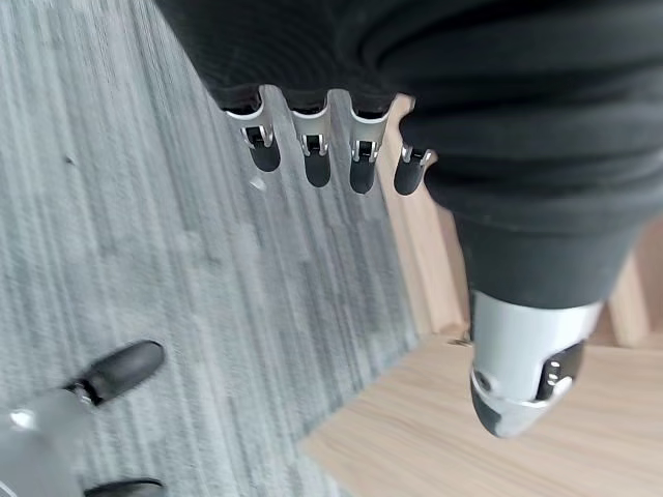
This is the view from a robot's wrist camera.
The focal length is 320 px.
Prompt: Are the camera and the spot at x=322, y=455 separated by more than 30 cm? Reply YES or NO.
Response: YES

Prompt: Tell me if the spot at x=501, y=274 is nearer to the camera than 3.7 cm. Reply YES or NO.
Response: NO

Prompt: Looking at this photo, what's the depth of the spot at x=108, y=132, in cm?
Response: 53.8 cm

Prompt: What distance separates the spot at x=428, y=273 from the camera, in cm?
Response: 81.2 cm

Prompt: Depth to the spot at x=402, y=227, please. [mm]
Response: 819 mm

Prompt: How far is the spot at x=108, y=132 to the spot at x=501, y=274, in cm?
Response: 67.2 cm

